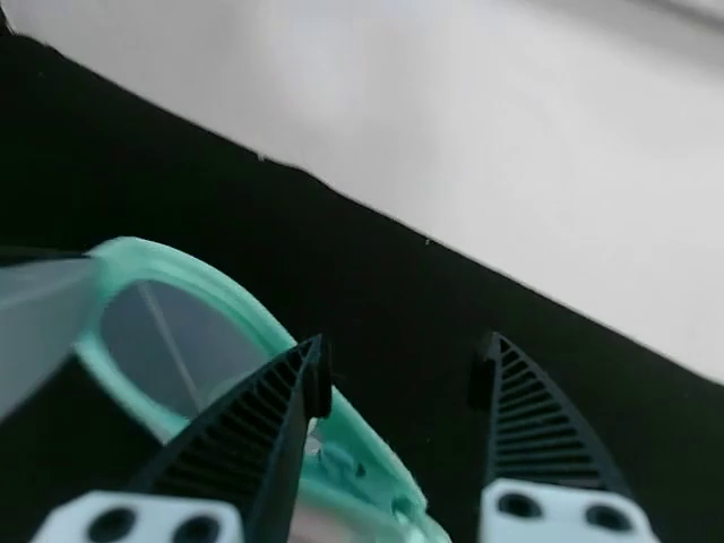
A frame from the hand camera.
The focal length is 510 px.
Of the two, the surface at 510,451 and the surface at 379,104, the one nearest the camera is the surface at 510,451.
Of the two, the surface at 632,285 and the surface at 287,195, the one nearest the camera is the surface at 632,285.
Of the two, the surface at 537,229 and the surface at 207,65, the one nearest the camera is the surface at 537,229.
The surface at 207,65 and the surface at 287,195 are 12.7 centimetres apart.
